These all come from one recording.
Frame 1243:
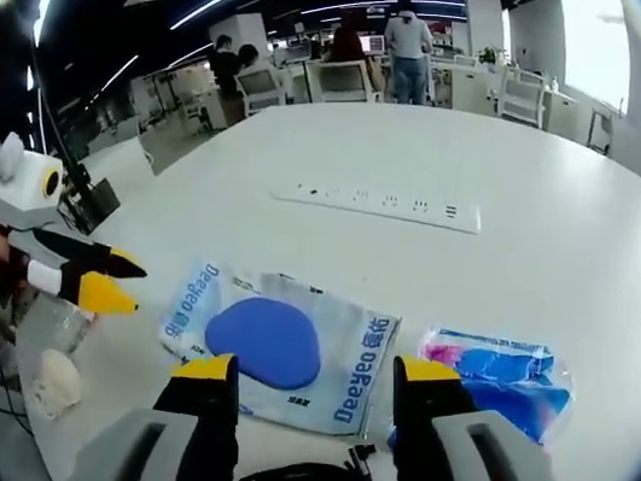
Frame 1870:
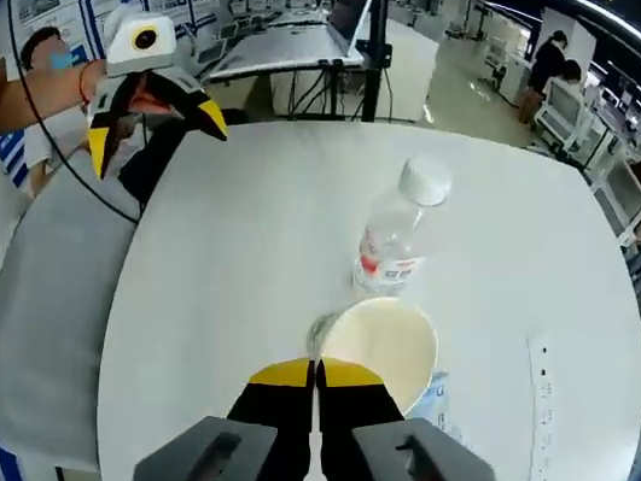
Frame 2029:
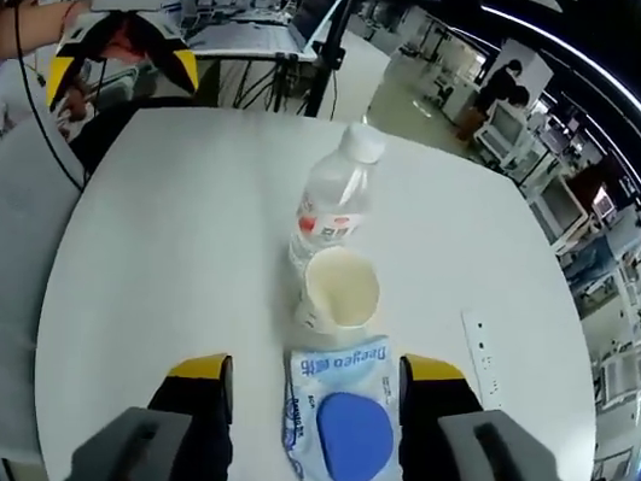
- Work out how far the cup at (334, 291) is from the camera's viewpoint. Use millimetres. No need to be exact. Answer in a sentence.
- The camera sees the cup at (334, 291) at a depth of 206 millimetres.
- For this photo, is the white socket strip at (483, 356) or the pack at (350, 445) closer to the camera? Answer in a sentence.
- Of the two, the white socket strip at (483, 356) and the pack at (350, 445), the one nearest the camera is the pack.
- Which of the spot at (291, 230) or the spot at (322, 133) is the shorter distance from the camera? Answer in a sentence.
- Depth-wise, of the spot at (291, 230) and the spot at (322, 133), the nearer is the spot at (291, 230).
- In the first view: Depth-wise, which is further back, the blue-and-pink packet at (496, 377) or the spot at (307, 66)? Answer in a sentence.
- Of the blue-and-pink packet at (496, 377) and the spot at (307, 66), the one with the larger depth is the spot at (307, 66).
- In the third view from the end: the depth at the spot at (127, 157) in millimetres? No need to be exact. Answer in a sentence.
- The spot at (127, 157) sits 1468 millimetres from the camera.
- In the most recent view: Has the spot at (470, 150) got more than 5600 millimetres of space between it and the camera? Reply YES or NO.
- NO
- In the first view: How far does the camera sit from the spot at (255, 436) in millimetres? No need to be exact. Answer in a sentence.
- Looking through the camera, the spot at (255, 436) is about 146 millimetres away.
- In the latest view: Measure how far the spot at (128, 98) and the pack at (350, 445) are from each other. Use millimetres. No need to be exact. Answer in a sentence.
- The spot at (128, 98) and the pack at (350, 445) sit about 1331 millimetres from each other.
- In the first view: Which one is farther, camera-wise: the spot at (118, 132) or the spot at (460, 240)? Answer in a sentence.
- Given the spot at (118, 132) and the spot at (460, 240), the farther one from the lens is the spot at (118, 132).
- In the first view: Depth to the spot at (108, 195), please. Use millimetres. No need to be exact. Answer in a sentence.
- The camera is separated from the spot at (108, 195) by 1353 millimetres.
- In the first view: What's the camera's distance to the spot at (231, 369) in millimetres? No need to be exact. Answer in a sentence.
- The estimated depth of the spot at (231, 369) from the camera is 88 millimetres.
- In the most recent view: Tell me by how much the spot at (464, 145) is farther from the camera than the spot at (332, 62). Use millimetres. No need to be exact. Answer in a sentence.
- Behind the spot at (332, 62), at a greater camera distance, sits the spot at (464, 145), by 2378 millimetres.
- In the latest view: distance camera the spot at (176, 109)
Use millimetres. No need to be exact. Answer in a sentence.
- Relative to the camera, the spot at (176, 109) sits at a depth of 421 millimetres.
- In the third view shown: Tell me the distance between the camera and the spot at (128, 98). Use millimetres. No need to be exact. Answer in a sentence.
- Along the camera's viewing axis, the spot at (128, 98) is 752 millimetres out.
